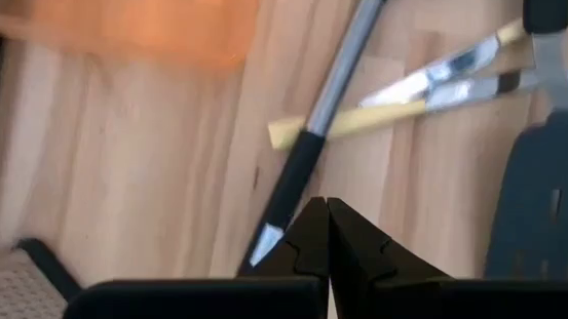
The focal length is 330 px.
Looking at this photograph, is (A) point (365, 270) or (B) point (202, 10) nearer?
(A) point (365, 270)

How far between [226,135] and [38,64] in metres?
0.15

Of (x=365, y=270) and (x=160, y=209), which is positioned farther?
(x=160, y=209)

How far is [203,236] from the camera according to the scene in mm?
245

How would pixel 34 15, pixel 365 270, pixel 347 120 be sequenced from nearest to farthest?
pixel 365 270 < pixel 347 120 < pixel 34 15

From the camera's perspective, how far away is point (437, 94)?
9.06 inches

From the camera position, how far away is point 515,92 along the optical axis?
231 mm

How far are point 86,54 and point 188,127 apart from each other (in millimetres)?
95

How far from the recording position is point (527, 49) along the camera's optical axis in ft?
0.75

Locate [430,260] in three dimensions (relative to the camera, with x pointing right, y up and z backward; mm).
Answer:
(106, -72, -234)

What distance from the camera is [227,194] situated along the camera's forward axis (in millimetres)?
244

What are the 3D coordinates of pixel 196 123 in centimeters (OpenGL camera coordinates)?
(-6.4, 2.6, -24.5)

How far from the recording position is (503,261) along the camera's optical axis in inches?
8.67

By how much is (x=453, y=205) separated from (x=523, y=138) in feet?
0.21

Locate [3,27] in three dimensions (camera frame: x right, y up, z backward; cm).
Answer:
(-18.9, 9.0, -23.0)

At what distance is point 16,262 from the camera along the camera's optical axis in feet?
0.76

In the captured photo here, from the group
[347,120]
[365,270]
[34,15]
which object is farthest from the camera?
[34,15]

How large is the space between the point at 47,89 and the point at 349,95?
22.4 centimetres

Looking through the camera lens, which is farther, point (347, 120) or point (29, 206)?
point (29, 206)

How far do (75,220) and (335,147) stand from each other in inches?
7.85

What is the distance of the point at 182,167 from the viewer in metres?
0.25

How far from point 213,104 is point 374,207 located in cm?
13.9

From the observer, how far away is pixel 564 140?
0.633 ft
